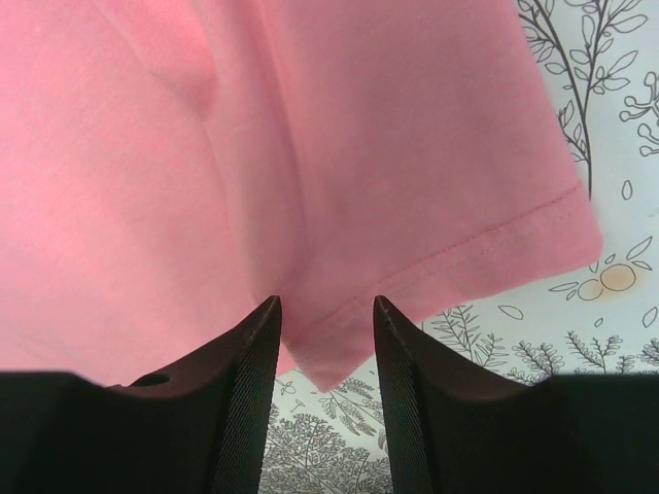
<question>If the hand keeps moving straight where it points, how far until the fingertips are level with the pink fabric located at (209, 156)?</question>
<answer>0.038 meters.</answer>
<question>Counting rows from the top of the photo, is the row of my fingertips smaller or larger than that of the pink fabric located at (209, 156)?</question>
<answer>Larger.</answer>
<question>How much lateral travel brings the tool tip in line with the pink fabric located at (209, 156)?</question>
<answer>Left: 0.042 meters.</answer>
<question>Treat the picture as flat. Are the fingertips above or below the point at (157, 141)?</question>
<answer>Below.</answer>
